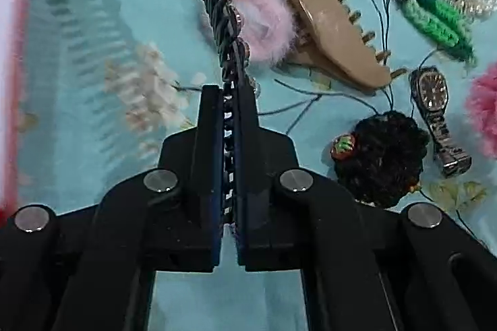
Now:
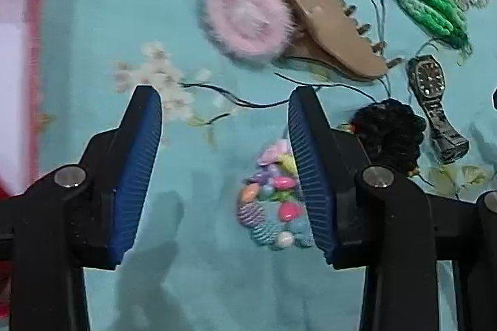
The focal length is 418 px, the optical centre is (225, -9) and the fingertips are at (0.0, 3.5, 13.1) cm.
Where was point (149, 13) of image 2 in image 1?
[144, 11]
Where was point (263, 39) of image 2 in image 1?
[263, 43]
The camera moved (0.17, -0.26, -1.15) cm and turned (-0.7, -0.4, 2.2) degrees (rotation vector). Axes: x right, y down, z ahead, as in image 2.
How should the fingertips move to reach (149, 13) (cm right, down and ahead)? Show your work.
Same point in image 1: (144, 11)
Lens distortion: small
Corrected for the turn = (144, 11) rotated by (0.7, 0.4, -2.2) degrees = (148, 9)
Parallax in y = 9 − 13 = -4 px, too small to triangulate
Estimated depth ≈ 21.5 cm
Right of the camera = (x − centre x) × depth / focal length = (149 − 225) × 21.5 / 418 = -3.9 cm
Down from the camera = (y − centre y) × depth / focal length = (13 − (-9)) × 21.5 / 418 = 1.1 cm
Offset = (right, down, depth) − fingertips = (-3.9, 1.1, 21.5) − (0.0, 3.5, 13.1) = (-3.9, -2.4, 8.4) cm
Between the fingers? no
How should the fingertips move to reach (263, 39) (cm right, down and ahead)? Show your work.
Same point in image 1: (263, 43)
Lens distortion: small
Corrected for the turn = (263, 43) rotated by (0.7, 0.4, -2.2) degrees = (268, 36)
Parallax in x = 268 − 263 = 5 px, too small to triangulate
Estimated depth ≈ 22.6 cm
Right of the camera = (x − centre x) × depth / focal length = (263 − 225) × 22.6 / 418 = 2.1 cm
Down from the camera = (y − centre y) × depth / focal length = (39 − (-9)) × 22.6 / 418 = 2.6 cm
Offset = (right, down, depth) − fingertips = (2.1, 2.6, 22.6) − (0.0, 3.5, 13.1) = (2.1, -0.9, 9.5) cm
Between the fingers? no
